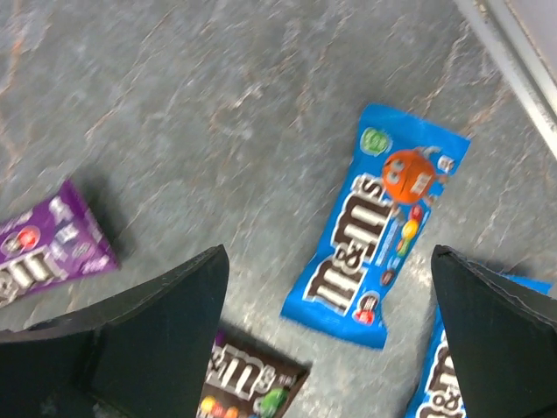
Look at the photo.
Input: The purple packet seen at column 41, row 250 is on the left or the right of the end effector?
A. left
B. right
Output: A
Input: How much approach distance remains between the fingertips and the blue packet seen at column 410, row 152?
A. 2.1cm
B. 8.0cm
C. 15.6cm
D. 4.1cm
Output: B
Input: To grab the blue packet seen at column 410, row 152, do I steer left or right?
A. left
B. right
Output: B
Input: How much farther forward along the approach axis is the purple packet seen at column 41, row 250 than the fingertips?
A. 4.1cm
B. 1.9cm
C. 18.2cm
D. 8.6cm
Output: A
